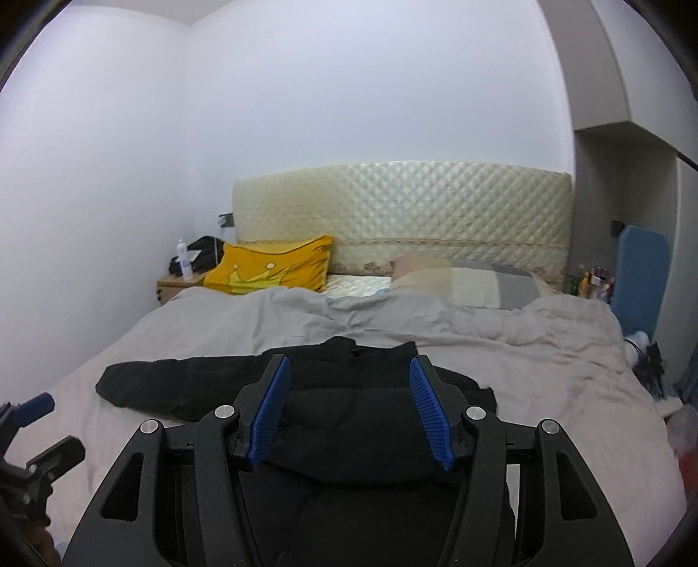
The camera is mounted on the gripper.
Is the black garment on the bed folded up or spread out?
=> Spread out
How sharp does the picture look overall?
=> Slightly soft and grainy
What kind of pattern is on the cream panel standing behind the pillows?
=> A quilted diamond pattern
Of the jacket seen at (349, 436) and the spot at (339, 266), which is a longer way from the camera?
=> spot at (339, 266)
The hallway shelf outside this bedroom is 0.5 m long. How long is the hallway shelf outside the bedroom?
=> The hallway shelf is 0.5 m long.
